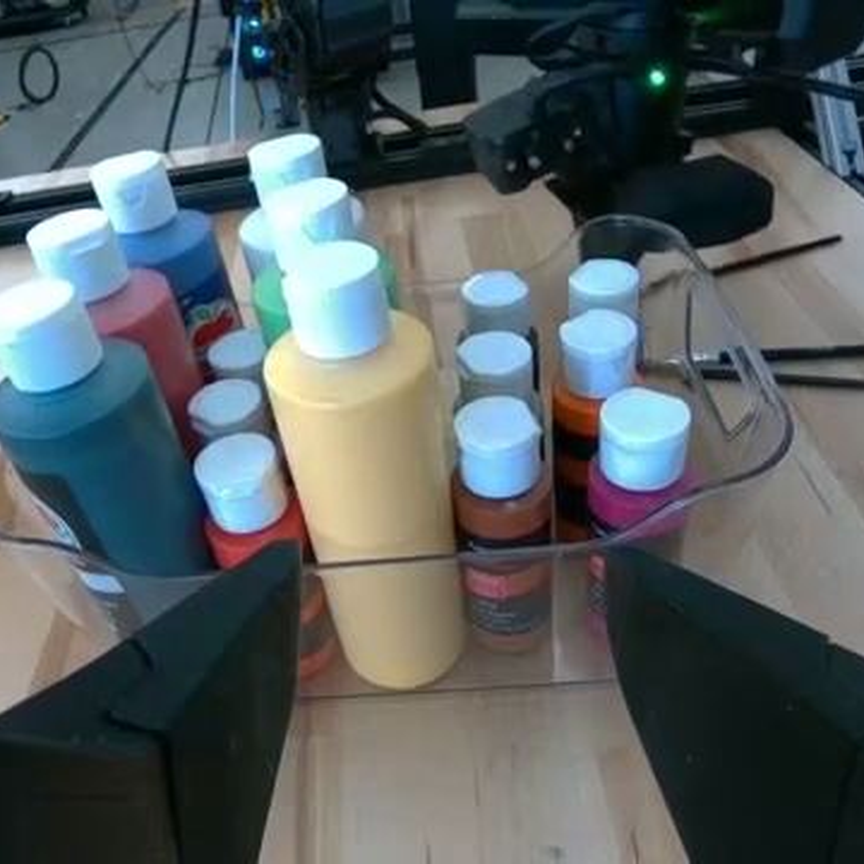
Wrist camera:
> If x runs from the photo's left edge rightward, is the tall yellow bottle at 354,385's x minus the pink bottle at 75,248's x positive?
A: no
B: yes
B: yes
> Viewed upside down, would the pink bottle at 75,248 look lower in the photo than the tall yellow bottle at 354,385?
A: yes
B: no
A: yes
> If the gripper drifted off the pink bottle at 75,248 and ended up over the tall yellow bottle at 354,385, which way did it drift, left or right?
A: right
B: left
A: right
